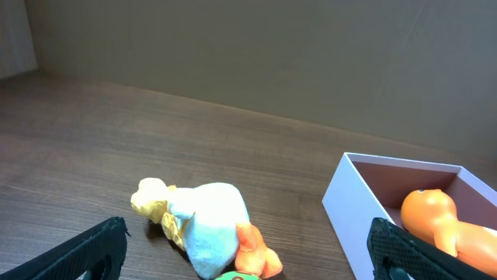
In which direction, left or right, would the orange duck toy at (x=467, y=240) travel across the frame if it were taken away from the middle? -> right
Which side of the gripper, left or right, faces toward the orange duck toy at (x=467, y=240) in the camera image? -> right
